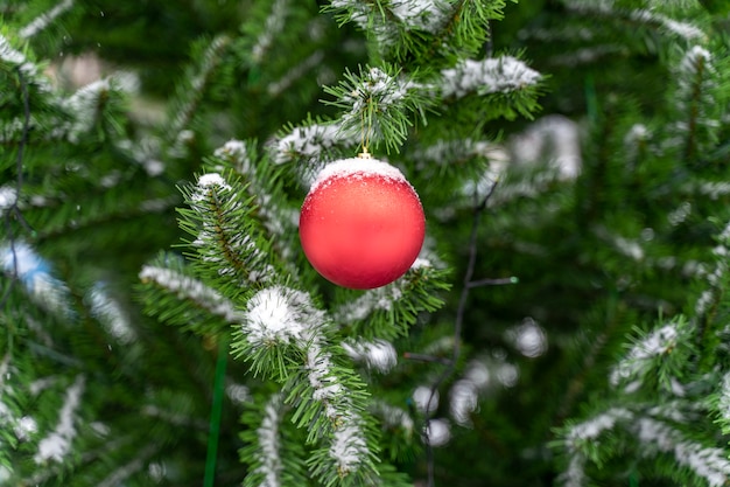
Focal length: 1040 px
The real width of the red christmas ornament is roughly 8 cm.
Seen from the camera, the hanging string lies at a depth of 70 cm.
Judging by eye, the red christmas ornament is 64 cm from the camera.
